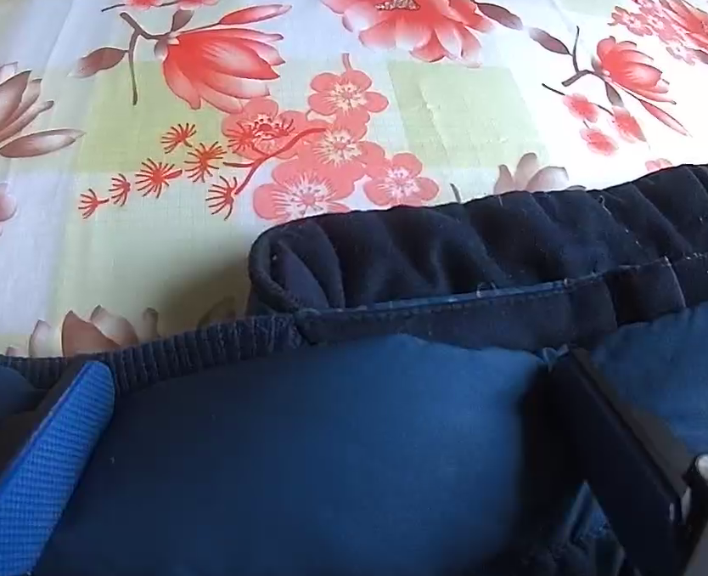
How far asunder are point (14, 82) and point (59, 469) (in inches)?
6.15

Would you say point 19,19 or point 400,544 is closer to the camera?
point 400,544

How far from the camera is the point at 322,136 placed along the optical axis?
17.1 centimetres

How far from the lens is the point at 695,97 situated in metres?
0.226

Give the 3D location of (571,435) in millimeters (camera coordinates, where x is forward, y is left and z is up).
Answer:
(108, -49, -34)

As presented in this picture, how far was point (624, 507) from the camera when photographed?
85 millimetres

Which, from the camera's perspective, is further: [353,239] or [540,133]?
[540,133]

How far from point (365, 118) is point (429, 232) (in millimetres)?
65

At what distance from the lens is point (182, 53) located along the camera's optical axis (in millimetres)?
180

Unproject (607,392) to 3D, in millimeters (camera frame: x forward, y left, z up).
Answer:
(99, -52, -23)

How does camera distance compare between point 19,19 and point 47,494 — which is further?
point 19,19

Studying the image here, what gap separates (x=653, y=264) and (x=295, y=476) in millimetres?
109

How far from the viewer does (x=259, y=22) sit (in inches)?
7.66

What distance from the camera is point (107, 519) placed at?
96 millimetres

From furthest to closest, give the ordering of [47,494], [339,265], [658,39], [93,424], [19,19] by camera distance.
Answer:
[658,39], [19,19], [339,265], [93,424], [47,494]

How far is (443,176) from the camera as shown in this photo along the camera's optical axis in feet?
0.562

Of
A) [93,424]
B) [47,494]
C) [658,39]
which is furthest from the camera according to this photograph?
[658,39]

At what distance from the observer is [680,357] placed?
0.406ft

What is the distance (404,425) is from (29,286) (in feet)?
0.360

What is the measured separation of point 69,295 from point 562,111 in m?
0.194

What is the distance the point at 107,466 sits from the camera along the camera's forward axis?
10.1 centimetres

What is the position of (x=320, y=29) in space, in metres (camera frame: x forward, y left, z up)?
(0.198, 0.013, 0.106)

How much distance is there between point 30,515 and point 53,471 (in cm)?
1.2
